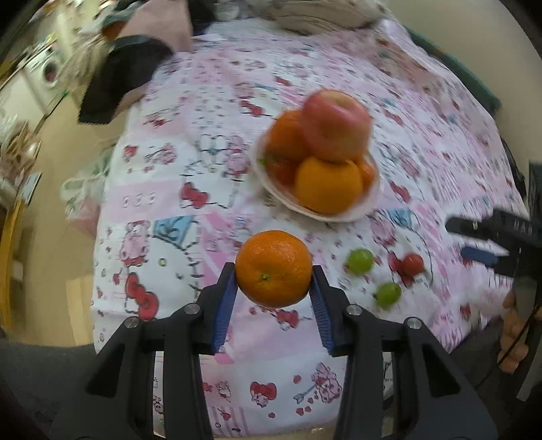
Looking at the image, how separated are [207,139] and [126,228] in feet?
0.580

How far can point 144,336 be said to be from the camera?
60 millimetres

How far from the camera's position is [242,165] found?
0.934 ft

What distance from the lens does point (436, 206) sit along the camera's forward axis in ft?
0.985

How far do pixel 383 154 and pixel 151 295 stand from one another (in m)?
0.430

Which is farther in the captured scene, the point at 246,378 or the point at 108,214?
the point at 108,214

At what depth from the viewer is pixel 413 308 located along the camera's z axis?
0.214 m

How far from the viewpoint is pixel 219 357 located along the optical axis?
17.1 cm

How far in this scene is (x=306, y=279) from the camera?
0.346ft

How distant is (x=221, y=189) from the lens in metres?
0.263

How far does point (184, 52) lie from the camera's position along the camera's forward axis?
40.5 cm

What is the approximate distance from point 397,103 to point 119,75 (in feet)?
2.252

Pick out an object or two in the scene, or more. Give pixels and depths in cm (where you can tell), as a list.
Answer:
- white bowl (369, 202): 26.7 cm
- red apple (335, 125): 17.2 cm
- floor (57, 244)
- folded beige blanket (314, 17)
- small orange mandarin (273, 268): 10.1 cm

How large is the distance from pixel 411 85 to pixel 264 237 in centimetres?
80.6

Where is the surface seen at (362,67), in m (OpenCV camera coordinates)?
(0.303, -0.498, 0.517)

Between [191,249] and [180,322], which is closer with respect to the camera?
[180,322]

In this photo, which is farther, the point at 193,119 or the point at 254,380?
the point at 193,119

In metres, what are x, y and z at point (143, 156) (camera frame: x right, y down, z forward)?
(-0.196, -0.091, 0.264)
